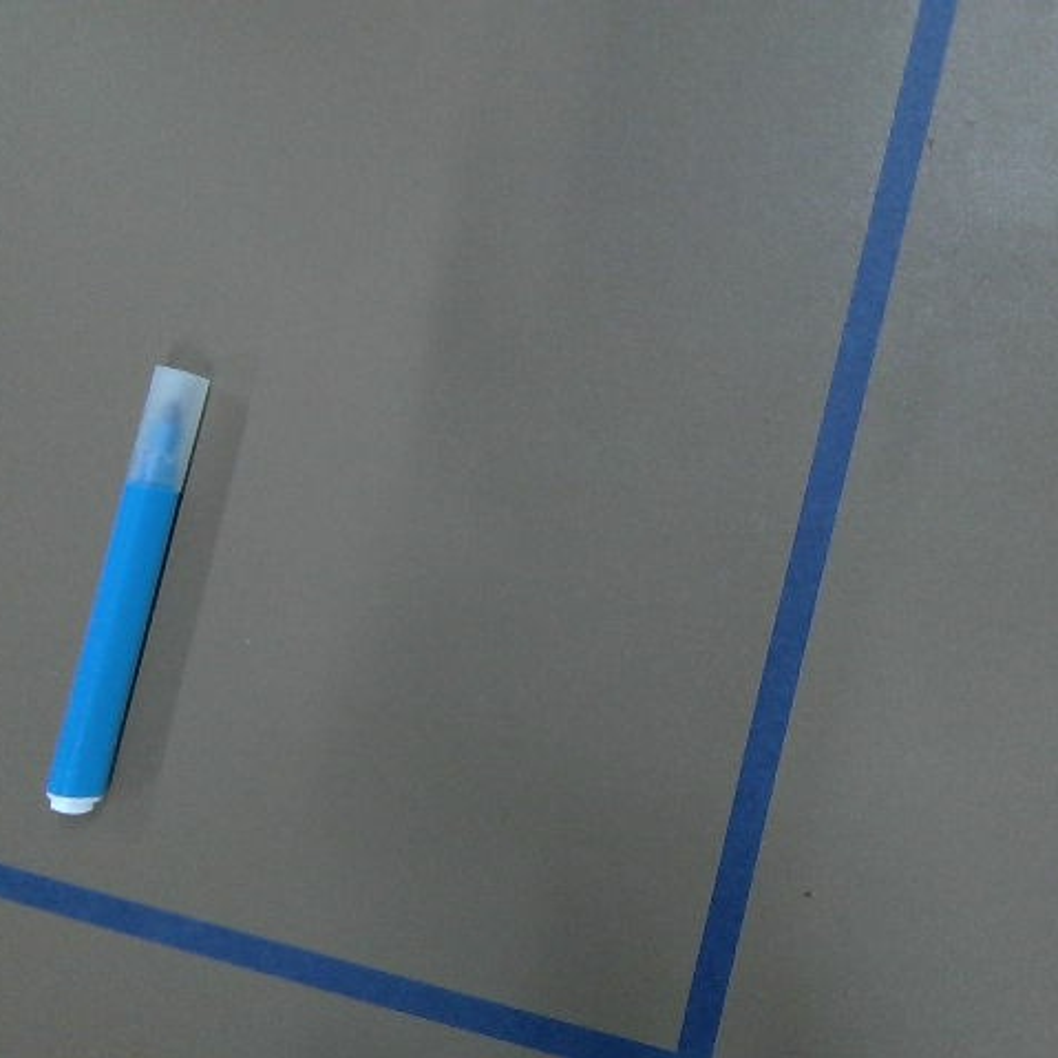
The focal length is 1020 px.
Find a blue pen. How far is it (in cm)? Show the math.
Location: (85, 760)
Endpoints: (70, 814), (183, 371)
Apparent size = √((183 − 70)² + (814 − 371)²) = 457 px
Physical size ≈ 13.3 cm
Distance = focal length × physical size / apparent size = 1020 × 13.3 / 457 = 29.7 cm
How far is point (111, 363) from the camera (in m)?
0.31
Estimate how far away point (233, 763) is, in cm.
30.2
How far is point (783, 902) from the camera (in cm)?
28.4
